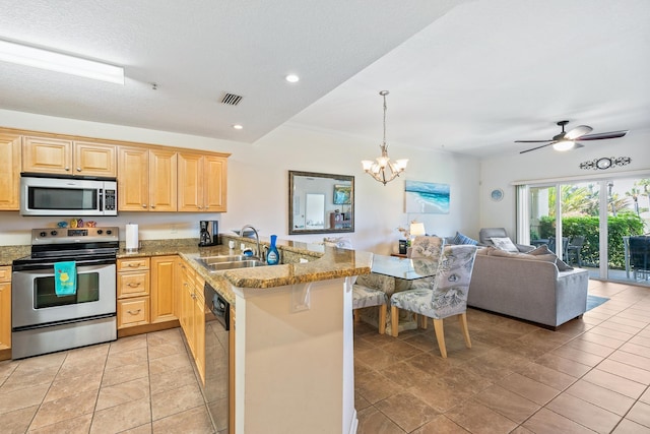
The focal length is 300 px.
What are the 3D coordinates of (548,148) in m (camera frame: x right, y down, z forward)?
(4.90, -1.49, 6.54)

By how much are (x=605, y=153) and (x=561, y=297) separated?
4356 millimetres

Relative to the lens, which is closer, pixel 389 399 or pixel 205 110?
pixel 389 399

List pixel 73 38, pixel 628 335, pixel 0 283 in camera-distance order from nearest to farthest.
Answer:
pixel 73 38 → pixel 0 283 → pixel 628 335

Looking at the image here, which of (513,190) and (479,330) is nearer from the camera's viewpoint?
(479,330)

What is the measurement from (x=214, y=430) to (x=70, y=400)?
1170 millimetres

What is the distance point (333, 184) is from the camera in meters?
5.17

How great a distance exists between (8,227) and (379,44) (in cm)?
401

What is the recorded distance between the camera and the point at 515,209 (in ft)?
23.5

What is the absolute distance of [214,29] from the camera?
5.79 ft

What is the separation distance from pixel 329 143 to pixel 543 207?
5314 mm

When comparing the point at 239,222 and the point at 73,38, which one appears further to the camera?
the point at 239,222

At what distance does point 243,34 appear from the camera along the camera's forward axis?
5.90 ft

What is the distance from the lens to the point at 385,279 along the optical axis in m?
3.42

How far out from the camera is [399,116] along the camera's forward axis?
14.6 feet

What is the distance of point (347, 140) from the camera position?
540 centimetres

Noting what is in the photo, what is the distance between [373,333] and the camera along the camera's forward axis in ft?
10.8

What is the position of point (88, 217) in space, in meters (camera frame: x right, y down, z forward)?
(-2.68, 0.00, 3.38)

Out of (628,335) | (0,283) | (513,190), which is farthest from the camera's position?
(513,190)

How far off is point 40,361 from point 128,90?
2522 millimetres

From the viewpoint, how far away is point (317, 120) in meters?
4.59

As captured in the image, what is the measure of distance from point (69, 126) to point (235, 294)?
3379 mm

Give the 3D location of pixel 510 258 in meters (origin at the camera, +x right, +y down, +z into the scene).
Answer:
(2.28, 0.51, 3.67)
